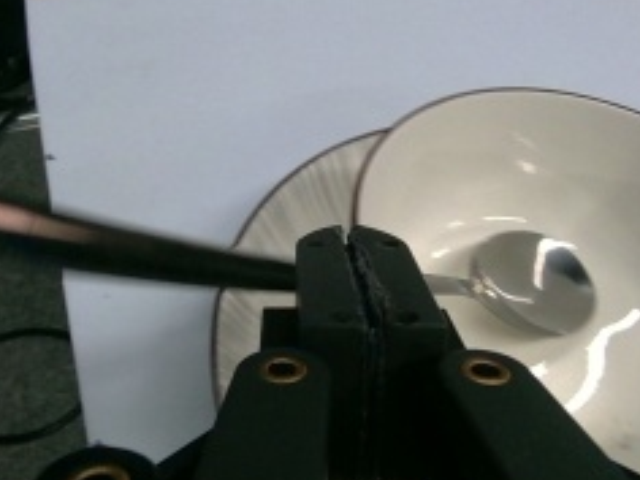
Estimate depth: the surface at (1, 386). Answer in cm. Round it.
86 cm
From the camera's point of view, which is nearer: the surface at (492, 126) or the surface at (305, 405)?
the surface at (305, 405)
I'd like to know which is nearer the camera: the surface at (421, 47) or the surface at (291, 180).
the surface at (291, 180)
